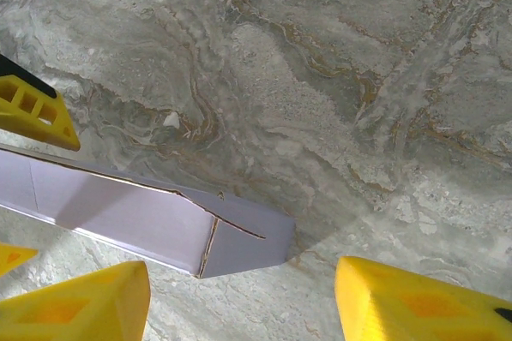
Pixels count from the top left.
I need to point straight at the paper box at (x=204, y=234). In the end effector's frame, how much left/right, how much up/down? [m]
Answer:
left 0.017 / down 0.034
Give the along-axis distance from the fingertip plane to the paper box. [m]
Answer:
0.058
